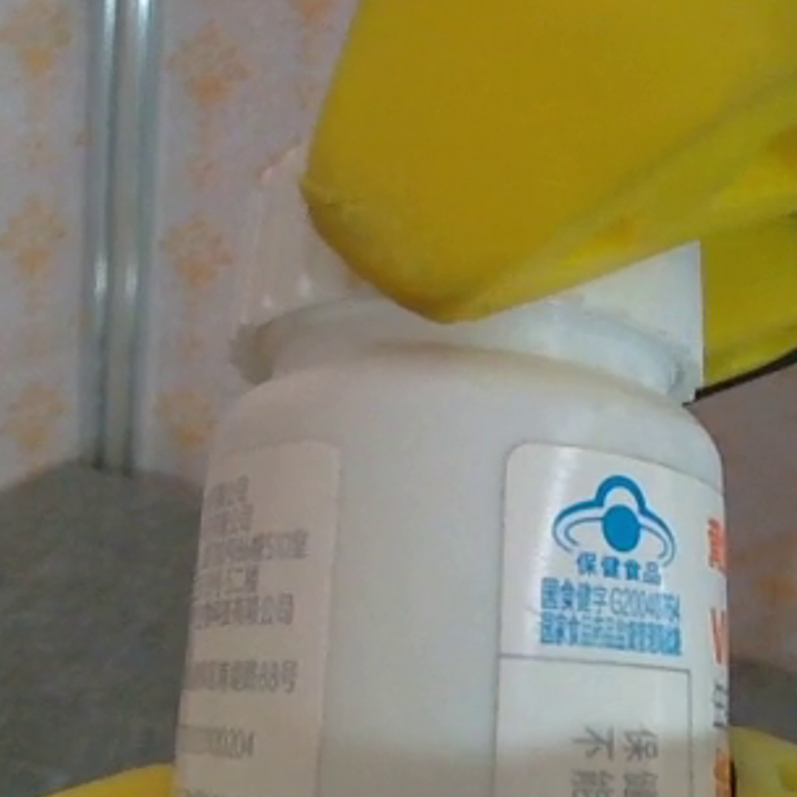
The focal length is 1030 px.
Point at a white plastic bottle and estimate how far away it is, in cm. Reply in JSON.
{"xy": [401, 675], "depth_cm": 6.3}
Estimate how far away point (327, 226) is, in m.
0.072
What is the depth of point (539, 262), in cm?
6.6
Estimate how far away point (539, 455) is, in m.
0.066
